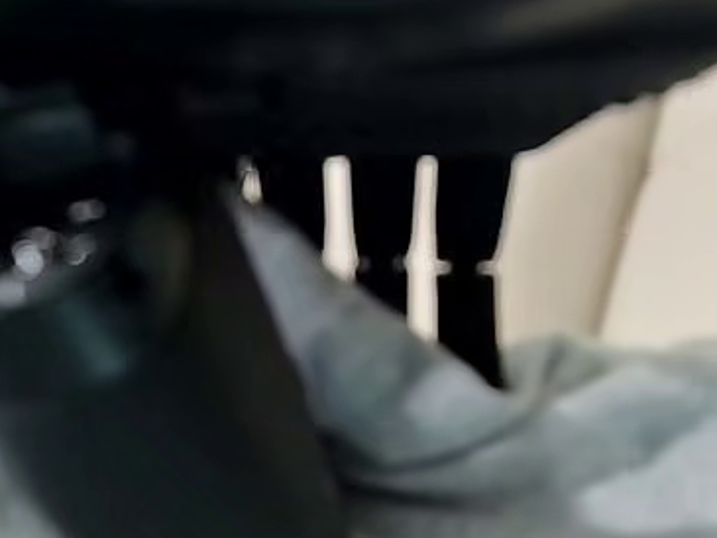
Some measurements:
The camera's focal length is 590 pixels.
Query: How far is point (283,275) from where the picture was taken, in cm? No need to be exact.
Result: The camera is 9 centimeters from point (283,275).
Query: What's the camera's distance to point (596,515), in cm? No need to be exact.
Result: Roughly 10 centimeters.
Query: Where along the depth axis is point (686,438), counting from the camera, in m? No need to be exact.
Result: I'd say 0.11 meters.
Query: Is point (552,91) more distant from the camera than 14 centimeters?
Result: No.
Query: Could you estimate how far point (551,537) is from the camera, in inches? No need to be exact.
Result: Roughly 4 inches from the viewpoint.
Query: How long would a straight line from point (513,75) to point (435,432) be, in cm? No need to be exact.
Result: My estimate is 5 centimeters.
